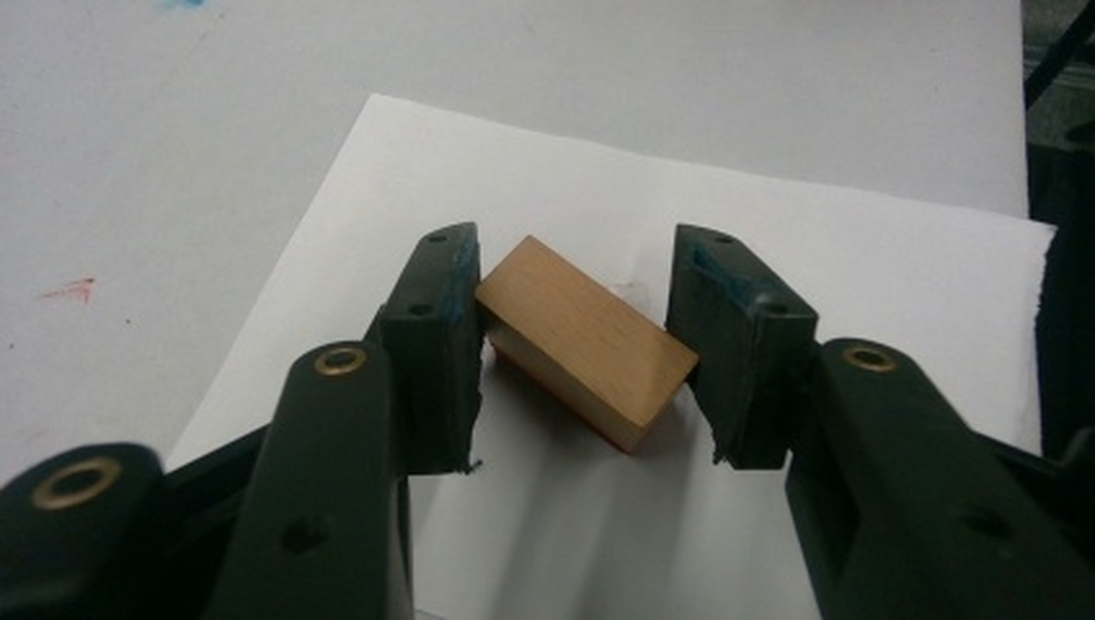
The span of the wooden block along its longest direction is 1.3 inches.
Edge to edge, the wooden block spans 0.7 inches.
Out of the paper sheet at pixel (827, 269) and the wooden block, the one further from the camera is the paper sheet.
